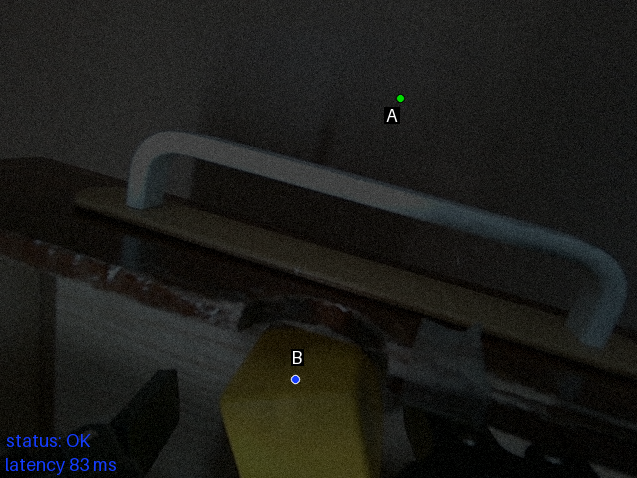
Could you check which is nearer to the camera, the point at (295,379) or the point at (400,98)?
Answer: the point at (295,379)
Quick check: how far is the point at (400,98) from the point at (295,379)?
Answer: 19.6 cm
